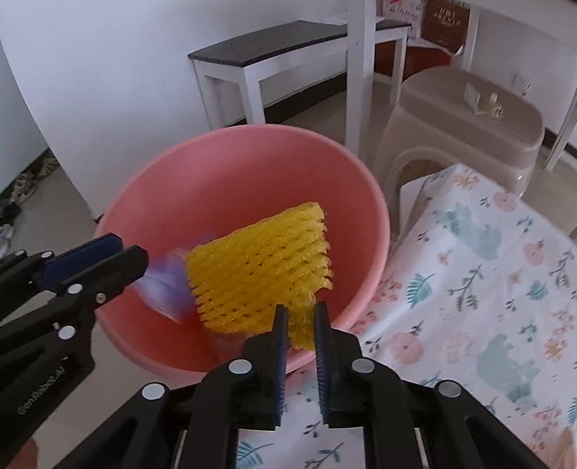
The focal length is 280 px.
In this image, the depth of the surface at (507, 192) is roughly 210 mm.
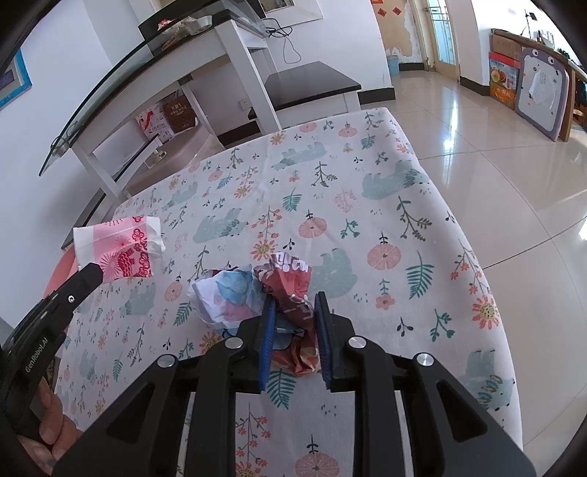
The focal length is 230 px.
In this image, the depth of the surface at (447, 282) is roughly 111 mm.
